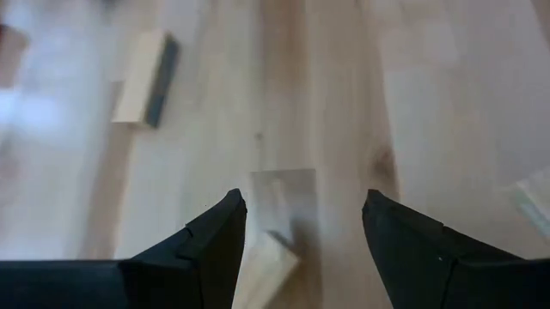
the tan block at (265,268) relative to gripper ... Left 1.6 cm, then down 4.2 cm, then forward 1.2 cm.
